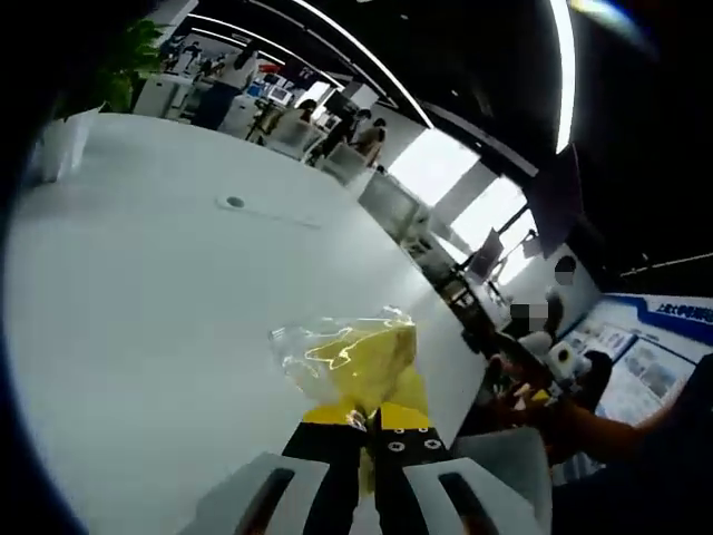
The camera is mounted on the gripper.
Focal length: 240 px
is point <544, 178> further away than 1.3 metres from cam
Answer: No
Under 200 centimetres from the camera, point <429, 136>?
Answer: No
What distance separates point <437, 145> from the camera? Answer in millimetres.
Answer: ~4033 millimetres
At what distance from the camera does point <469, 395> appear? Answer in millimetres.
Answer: ~496 millimetres
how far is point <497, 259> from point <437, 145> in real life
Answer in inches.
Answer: ~163.5 inches
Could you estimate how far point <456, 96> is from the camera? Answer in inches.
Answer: ~100.1 inches
